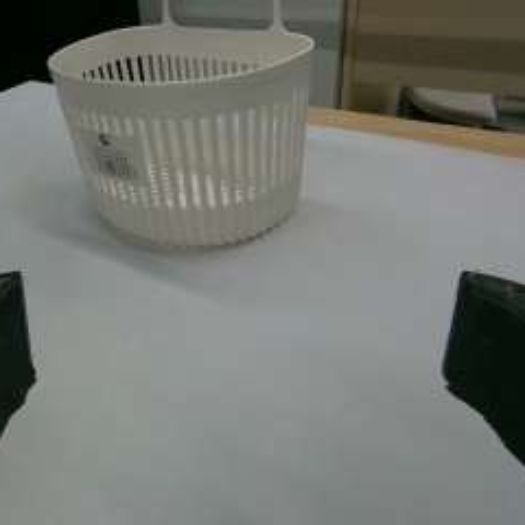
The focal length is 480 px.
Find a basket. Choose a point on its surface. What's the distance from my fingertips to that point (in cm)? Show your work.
Where the fingertips would meet: pixel (231, 289), depth ≈ 11.2 cm
Basket: pixel (191, 136), depth ≈ 24.6 cm
Ahead = object depth - fingertip depth = 24.6 - 11.2 = 13.4 cm
Right of the fingertips ≈ -1.0 cm
Down from the fingertips ≈ -7.1 cm
Distance = √(ahead² + right² + down²) = √(13.4² + (-1.0)² + (-7.1)²) = 15.2 cm
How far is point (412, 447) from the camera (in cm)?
17.4
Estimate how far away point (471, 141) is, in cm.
41.6
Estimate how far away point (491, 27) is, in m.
1.158
